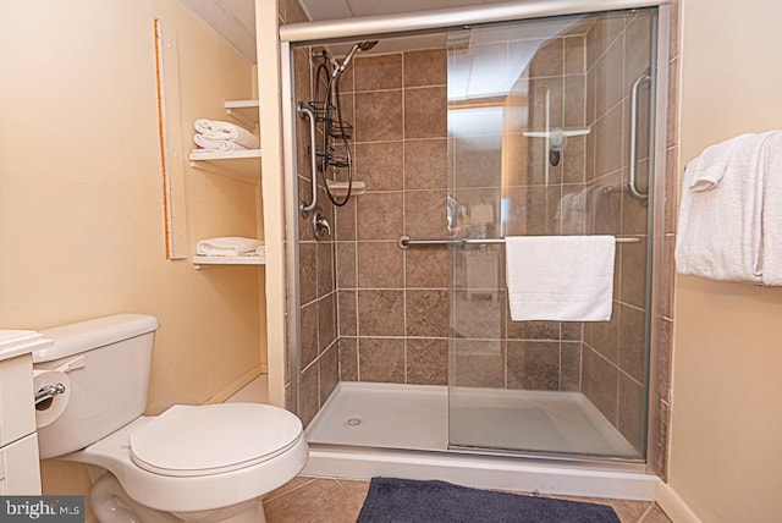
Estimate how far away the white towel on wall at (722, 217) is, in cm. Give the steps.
Opposite edges: (744, 133), (744, 282)
Real size ≈ 35.2 cm
Size in the image = 282 - 133 = 149 px
Focal length ≈ 380 px
Distance from the camera = focal length * real size / size in the image = 380 * 35.2 / 149 = 89.8 cm
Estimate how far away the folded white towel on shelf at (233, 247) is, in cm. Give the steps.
Opposite edges: (196, 246), (263, 246)
Real size ≈ 29.9 cm
Size in the image = 263 - 196 = 67 px
Distance from the camera = focal length * real size / size in the image = 380 * 29.9 / 67 = 169.6 cm
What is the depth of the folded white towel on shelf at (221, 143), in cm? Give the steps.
Opposite edges: (193, 137), (249, 148)
Real size ≈ 25.1 cm
Size in the image = sqrt((249 - 193)^2 + (148 - 137)^2) = 57 px
Distance from the camera = focal length * real size / size in the image = 380 * 25.1 / 57 = 167.3 cm
